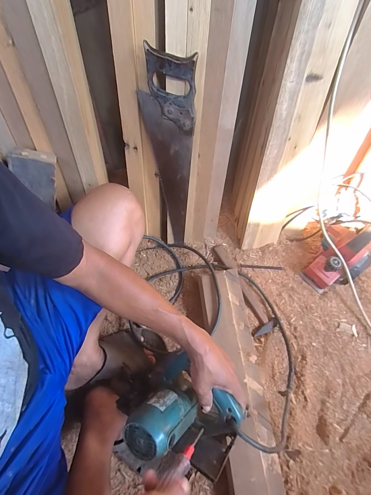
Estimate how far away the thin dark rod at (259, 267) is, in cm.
78.6
